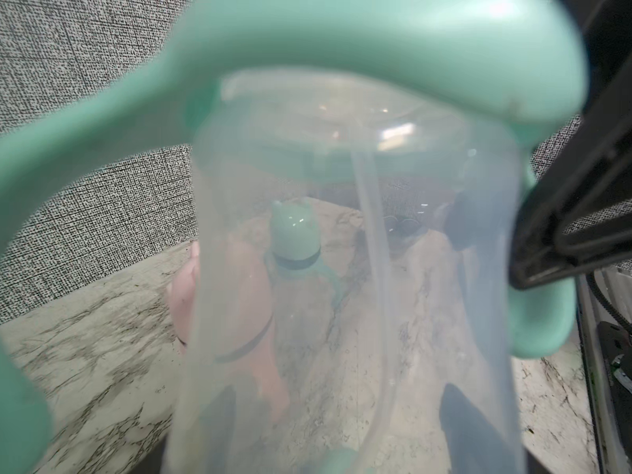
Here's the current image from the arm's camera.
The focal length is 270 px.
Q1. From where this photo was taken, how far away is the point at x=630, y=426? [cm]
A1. It's roughly 25.7cm from the lens.

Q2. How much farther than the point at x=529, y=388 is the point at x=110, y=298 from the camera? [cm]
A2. Estimated 12.3cm.

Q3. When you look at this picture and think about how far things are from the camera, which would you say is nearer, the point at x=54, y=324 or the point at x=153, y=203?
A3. The point at x=54, y=324.

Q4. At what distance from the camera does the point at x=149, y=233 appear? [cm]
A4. Roughly 54.8cm.

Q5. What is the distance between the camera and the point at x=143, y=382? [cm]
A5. It's 31.6cm away.

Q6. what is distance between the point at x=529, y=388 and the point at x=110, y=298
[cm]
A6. approx 59.2cm

